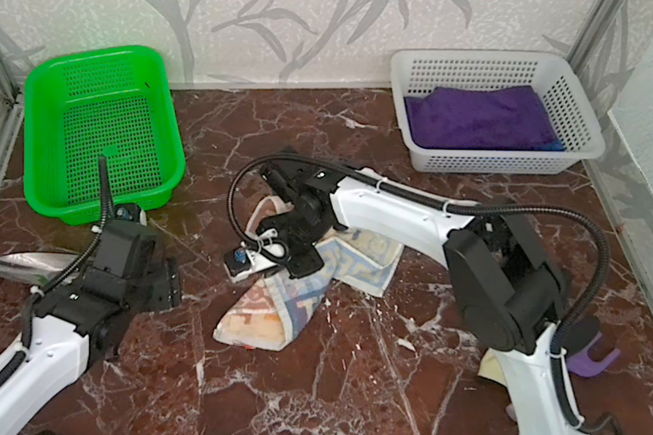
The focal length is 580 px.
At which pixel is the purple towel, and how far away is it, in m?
(509, 116), 1.152 m
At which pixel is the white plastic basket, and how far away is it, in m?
(548, 72), 1.171 m
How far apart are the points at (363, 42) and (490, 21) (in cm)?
25.3
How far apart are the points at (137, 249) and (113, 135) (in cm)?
51.1
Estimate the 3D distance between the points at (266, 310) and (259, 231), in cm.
13.3
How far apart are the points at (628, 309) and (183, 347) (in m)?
0.712
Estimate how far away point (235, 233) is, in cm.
80.9
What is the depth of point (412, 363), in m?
0.872
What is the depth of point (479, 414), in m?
0.826
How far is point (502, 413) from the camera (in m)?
0.825
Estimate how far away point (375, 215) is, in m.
0.664
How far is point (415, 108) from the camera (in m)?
1.142
